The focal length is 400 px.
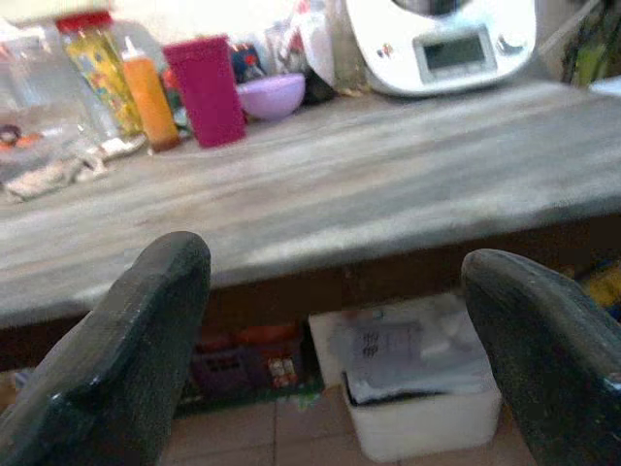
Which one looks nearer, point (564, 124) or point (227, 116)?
point (564, 124)

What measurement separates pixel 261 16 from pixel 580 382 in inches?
34.60

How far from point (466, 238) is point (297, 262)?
120mm

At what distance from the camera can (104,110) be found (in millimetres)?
798

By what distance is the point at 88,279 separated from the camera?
1.055 ft

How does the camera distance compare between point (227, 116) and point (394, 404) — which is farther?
point (394, 404)

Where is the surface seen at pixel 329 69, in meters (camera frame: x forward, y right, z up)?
(0.785, 0.030, 0.327)

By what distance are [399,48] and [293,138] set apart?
22.2cm

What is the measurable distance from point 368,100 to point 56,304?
1.868 ft

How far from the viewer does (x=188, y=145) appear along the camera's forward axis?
66.3cm

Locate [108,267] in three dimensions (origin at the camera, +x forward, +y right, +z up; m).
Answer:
(0.332, -0.175, -0.029)

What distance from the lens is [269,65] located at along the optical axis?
31.56 inches

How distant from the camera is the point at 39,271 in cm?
35.3

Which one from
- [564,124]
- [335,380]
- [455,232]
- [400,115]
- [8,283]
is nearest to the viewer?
[455,232]

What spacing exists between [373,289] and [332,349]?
0.554 meters

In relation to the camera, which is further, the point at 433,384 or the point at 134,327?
the point at 433,384

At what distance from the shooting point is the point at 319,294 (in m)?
0.293

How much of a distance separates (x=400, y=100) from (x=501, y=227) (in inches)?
16.91

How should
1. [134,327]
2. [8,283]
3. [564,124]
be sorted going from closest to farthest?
[134,327] → [8,283] → [564,124]

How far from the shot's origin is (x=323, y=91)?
2.478 feet

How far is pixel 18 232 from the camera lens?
0.456 m

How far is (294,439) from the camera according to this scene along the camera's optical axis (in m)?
0.925

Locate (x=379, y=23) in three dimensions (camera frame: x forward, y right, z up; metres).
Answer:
(0.619, 0.104, 0.331)
